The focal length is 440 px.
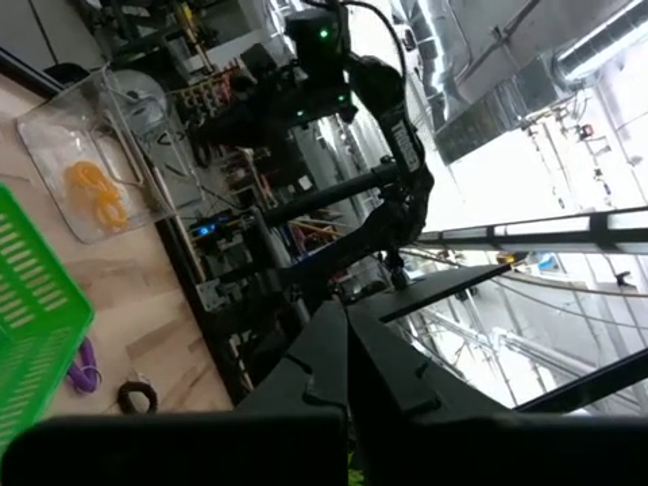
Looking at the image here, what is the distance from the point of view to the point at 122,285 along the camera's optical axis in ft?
1.878

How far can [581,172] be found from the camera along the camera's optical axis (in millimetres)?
2861

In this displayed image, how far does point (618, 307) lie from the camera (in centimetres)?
309.0

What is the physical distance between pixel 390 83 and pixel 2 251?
0.468m

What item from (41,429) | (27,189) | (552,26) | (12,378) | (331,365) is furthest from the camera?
(552,26)

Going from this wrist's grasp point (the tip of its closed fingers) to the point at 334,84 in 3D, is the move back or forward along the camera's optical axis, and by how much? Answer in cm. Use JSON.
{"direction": "forward", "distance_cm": 42.6}

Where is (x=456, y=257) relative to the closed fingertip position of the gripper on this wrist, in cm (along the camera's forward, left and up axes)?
(399.0, -122.3, -11.3)

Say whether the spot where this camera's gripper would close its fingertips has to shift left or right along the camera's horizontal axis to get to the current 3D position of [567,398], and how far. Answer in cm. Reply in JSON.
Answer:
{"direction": "right", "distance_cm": 40.2}

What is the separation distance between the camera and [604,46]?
215.4cm

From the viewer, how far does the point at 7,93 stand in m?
0.514

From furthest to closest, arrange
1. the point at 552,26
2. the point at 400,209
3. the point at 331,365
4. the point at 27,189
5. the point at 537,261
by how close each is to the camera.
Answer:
the point at 537,261
the point at 552,26
the point at 400,209
the point at 27,189
the point at 331,365

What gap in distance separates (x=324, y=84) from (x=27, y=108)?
38.7 cm

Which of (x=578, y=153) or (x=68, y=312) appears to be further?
(x=578, y=153)

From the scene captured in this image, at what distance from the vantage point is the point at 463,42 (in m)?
3.413

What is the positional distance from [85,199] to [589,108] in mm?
3001

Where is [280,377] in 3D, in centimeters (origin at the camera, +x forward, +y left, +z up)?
(6.8, 0.7, -2.1)

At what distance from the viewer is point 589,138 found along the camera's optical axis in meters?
2.740

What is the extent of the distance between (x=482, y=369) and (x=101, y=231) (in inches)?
159.80

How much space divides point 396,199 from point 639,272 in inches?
115.54

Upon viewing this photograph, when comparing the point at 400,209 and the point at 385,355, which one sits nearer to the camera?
the point at 385,355

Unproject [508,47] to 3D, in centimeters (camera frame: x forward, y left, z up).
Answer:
(303.0, -125.9, 133.5)

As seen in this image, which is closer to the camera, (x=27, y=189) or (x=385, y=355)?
(x=385, y=355)

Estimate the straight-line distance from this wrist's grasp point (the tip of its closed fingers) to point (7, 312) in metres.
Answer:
0.314

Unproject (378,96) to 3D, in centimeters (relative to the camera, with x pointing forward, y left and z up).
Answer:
(57.7, -7.1, 19.2)

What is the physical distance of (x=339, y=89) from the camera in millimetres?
538

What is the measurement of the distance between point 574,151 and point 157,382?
305.2cm

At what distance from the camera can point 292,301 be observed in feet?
2.591
